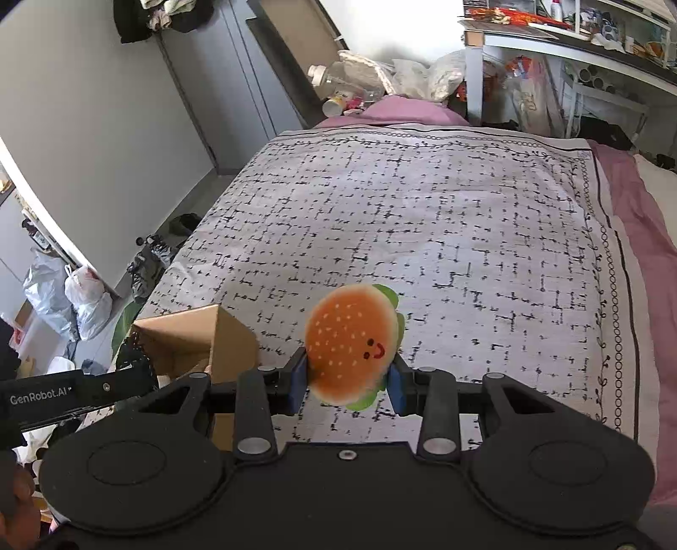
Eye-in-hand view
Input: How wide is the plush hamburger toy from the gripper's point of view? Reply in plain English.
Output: The width across the plush hamburger toy works out to 3.7 cm.
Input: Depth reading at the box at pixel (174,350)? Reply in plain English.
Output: The camera sees the box at pixel (174,350) at a depth of 39.3 cm.
